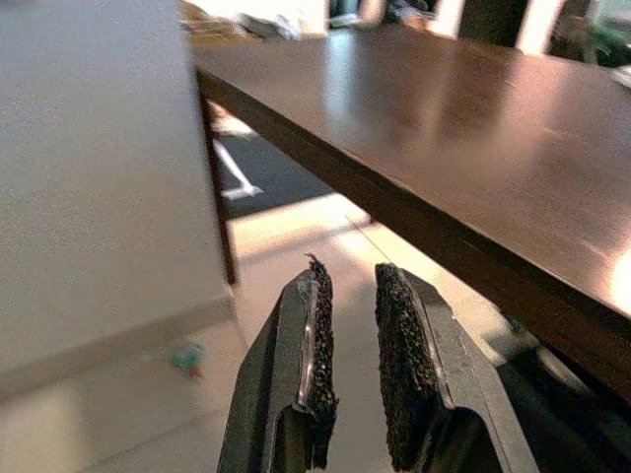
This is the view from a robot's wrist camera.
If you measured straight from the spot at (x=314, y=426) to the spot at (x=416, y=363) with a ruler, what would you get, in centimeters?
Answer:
2.2
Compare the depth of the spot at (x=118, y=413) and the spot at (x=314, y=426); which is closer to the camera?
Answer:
spot at (x=314, y=426)
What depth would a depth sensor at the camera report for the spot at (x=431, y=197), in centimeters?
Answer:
34.7
